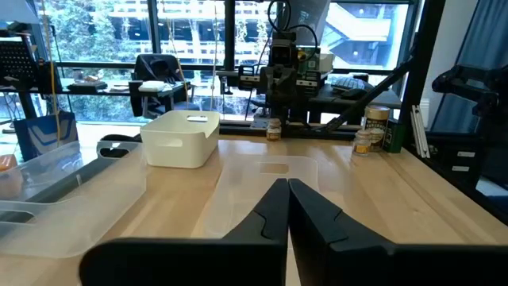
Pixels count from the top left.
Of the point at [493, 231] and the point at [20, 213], the point at [493, 231] is lower.
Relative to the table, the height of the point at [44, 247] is 1.5 cm.
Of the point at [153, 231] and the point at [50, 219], the point at [50, 219] is higher.
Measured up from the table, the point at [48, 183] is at 2.7 cm.
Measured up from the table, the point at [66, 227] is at 3.5 cm.
